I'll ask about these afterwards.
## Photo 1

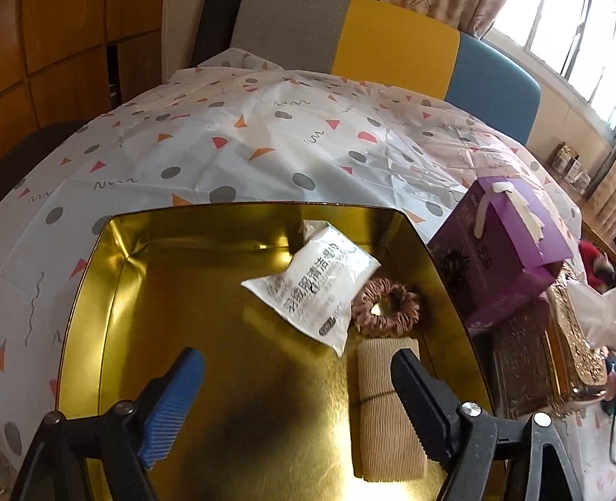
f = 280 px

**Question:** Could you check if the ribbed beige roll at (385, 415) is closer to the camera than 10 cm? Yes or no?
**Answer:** no

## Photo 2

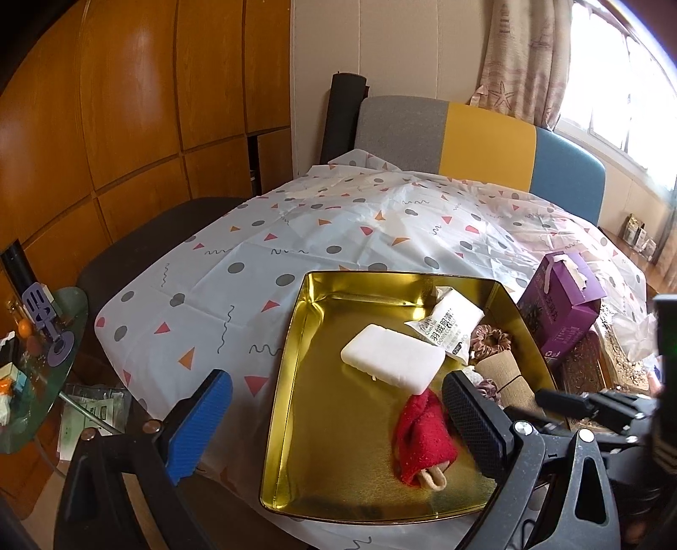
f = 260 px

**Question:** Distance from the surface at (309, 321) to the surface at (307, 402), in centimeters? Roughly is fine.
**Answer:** 11 cm

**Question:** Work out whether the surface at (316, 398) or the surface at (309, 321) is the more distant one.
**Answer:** the surface at (309, 321)

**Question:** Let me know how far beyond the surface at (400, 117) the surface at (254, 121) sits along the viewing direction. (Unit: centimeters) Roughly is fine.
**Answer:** 16 cm

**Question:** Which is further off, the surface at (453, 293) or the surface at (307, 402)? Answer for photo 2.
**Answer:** the surface at (453, 293)

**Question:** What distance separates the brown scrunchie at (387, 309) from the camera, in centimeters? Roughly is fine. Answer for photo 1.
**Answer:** 24 cm

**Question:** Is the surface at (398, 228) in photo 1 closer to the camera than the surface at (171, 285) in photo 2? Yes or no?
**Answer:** yes

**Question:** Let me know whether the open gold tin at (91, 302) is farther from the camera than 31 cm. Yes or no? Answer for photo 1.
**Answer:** no

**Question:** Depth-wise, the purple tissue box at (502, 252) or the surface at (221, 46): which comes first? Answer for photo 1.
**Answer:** the purple tissue box at (502, 252)

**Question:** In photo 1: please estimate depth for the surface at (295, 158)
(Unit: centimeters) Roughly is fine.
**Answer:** 36 cm

